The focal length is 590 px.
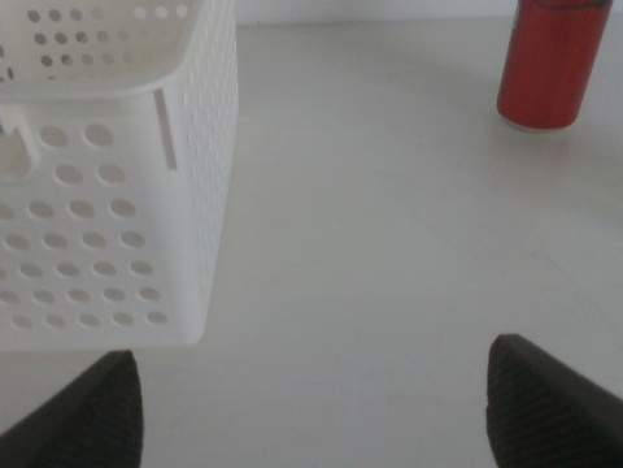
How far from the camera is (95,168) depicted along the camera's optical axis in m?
0.196

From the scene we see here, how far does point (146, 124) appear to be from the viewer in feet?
0.608

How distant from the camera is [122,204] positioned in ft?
0.699

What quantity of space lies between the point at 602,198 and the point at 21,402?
13.05 inches

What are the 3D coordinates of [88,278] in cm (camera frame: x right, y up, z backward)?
(-8.9, -1.8, -23.4)

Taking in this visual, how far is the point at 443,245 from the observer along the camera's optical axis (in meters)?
0.328

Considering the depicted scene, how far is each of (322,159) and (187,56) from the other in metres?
0.209

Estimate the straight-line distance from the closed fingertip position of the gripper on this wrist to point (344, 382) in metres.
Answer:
0.144

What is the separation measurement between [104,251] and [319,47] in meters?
0.382

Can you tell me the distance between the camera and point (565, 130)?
42.1 cm

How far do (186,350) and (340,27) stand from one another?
41.2cm

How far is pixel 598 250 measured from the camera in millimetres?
322

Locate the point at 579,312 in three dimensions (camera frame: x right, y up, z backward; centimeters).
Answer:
(12.9, -3.8, -28.7)

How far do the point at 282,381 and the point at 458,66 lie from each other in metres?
0.350

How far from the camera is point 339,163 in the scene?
0.396 metres

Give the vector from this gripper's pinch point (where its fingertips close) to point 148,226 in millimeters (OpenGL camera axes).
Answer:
(-62, 34, -97)

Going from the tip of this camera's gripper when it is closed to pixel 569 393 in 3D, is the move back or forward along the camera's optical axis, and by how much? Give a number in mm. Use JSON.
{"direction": "back", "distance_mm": 28}

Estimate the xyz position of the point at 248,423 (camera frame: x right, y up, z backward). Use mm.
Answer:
(-26, -78, -244)

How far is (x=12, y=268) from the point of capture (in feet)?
0.739

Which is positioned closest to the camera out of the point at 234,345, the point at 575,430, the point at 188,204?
the point at 575,430

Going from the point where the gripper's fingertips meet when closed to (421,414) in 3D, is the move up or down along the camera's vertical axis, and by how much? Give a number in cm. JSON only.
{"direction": "down", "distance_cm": 4.4}

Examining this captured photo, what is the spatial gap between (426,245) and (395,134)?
123 millimetres

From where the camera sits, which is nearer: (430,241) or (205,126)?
(205,126)

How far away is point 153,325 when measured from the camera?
0.853 feet

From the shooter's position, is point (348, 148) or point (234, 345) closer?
point (234, 345)

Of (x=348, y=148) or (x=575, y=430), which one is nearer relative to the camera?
(x=575, y=430)

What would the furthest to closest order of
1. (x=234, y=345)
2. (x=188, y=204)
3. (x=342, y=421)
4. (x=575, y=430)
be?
1. (x=234, y=345)
2. (x=342, y=421)
3. (x=188, y=204)
4. (x=575, y=430)
